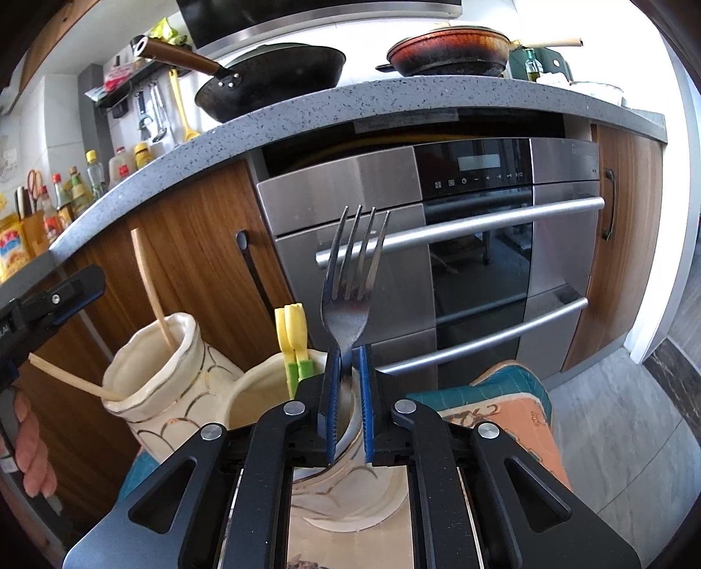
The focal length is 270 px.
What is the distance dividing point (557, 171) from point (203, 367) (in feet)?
1.682

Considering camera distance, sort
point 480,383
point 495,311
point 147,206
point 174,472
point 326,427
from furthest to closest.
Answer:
point 495,311 → point 147,206 → point 480,383 → point 326,427 → point 174,472

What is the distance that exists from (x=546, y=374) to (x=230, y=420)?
75.6 cm

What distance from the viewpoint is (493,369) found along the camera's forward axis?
26.3 centimetres

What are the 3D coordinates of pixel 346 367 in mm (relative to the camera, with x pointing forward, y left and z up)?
(114, 2, -34)

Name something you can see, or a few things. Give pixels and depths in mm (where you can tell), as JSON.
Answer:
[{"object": "steel oven", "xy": [482, 245], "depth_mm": 366}, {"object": "metal fork", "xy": [351, 280]}]

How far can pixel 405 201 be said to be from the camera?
1.079ft

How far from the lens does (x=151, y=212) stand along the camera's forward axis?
0.968ft

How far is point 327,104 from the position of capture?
0.240 metres

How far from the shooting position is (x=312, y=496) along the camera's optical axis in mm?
95

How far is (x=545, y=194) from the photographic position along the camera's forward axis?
13.03 inches

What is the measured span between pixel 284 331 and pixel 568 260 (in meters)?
0.525

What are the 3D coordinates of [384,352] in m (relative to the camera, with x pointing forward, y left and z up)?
(0.448, -0.058, -0.107)

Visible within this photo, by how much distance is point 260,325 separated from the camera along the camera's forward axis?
1.307 ft

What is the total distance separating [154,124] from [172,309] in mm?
737

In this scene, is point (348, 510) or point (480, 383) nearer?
point (348, 510)

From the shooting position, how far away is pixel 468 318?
436mm

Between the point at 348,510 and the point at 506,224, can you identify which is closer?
the point at 348,510
